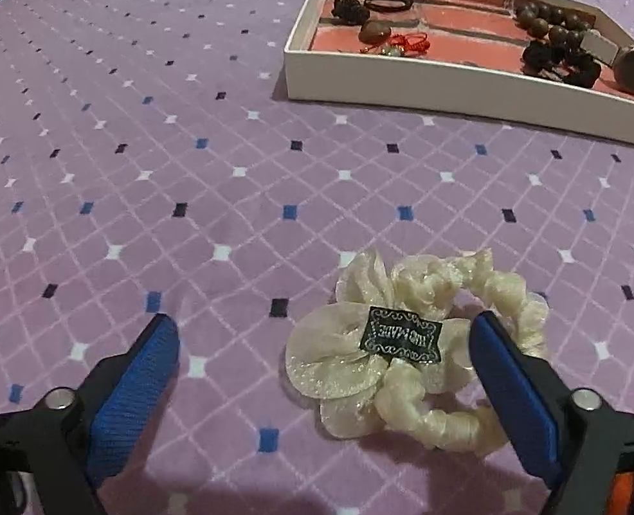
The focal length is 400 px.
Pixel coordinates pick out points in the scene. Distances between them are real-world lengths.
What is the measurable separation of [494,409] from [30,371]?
0.164 m

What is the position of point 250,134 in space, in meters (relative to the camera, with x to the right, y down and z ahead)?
(-0.037, -0.068, 0.212)

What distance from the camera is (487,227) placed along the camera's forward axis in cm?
17.2

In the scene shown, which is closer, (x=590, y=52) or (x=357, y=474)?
(x=357, y=474)

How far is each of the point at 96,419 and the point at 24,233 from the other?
5.99 inches

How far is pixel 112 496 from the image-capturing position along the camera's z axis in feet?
0.331

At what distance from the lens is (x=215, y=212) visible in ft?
0.582

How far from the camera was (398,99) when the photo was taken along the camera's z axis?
222mm

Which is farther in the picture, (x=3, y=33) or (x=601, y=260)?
(x=3, y=33)

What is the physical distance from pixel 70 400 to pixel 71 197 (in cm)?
15.2

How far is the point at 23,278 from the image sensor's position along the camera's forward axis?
5.95 inches

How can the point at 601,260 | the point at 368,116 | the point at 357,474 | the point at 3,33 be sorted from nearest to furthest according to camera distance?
the point at 357,474 < the point at 601,260 < the point at 368,116 < the point at 3,33

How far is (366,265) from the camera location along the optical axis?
138 millimetres

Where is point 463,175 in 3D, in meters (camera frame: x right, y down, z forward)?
(0.076, -0.041, 0.193)

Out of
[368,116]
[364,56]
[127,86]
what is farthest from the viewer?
[127,86]

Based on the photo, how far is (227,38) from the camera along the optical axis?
11.32 inches

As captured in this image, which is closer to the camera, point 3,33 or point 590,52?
point 590,52

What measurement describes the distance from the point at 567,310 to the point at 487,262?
0.057 meters

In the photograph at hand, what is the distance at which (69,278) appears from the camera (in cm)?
15.2

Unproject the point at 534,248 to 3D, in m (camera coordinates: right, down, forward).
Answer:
(0.100, -0.002, 0.164)

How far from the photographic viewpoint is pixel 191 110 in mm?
227

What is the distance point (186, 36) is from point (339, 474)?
1.112ft

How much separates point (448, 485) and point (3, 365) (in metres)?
0.175
